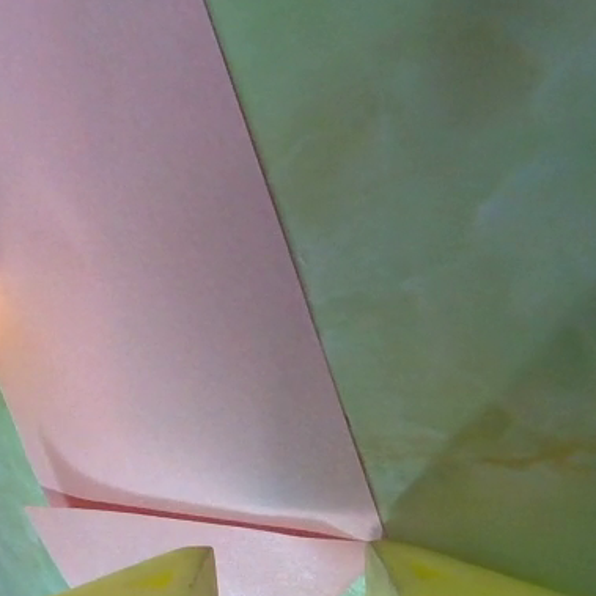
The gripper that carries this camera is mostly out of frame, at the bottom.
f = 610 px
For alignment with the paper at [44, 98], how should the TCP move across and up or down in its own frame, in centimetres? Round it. Go 4 centimetres left and 7 centimetres up.
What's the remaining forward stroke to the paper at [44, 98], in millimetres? 27 millimetres in the pointing direction.
